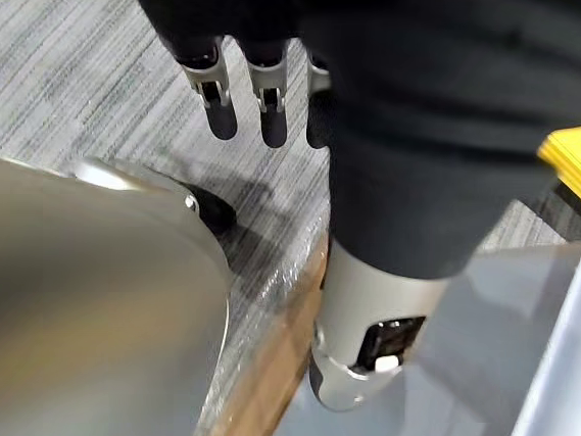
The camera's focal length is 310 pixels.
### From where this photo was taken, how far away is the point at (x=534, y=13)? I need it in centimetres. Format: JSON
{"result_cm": 4.2}

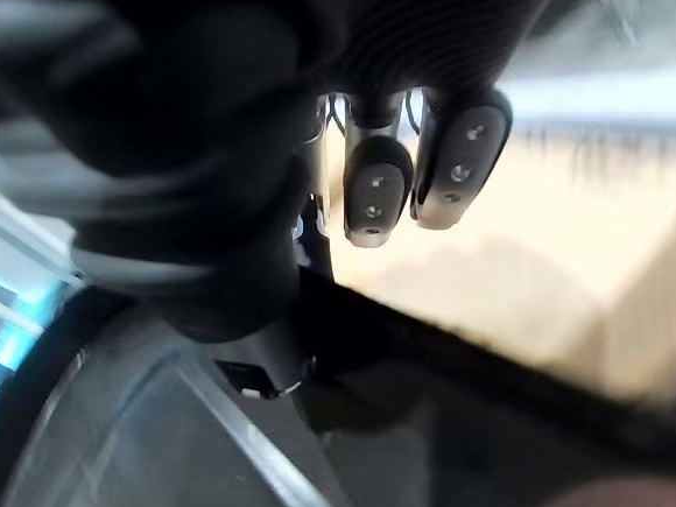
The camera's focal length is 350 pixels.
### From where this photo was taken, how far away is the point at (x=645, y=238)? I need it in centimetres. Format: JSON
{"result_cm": 14.4}

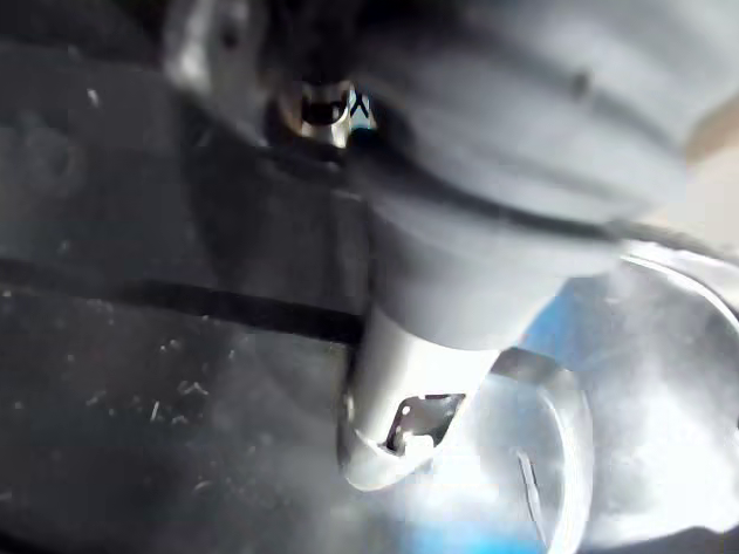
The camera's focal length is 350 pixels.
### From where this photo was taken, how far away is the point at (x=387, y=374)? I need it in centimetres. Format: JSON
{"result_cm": 7.5}

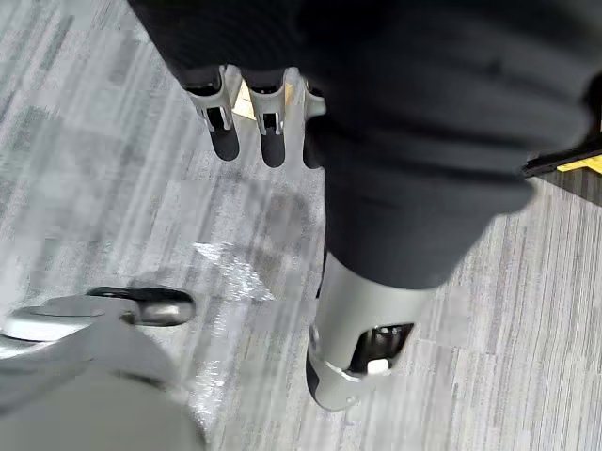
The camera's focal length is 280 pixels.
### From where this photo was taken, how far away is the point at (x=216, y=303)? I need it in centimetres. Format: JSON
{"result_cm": 64.5}

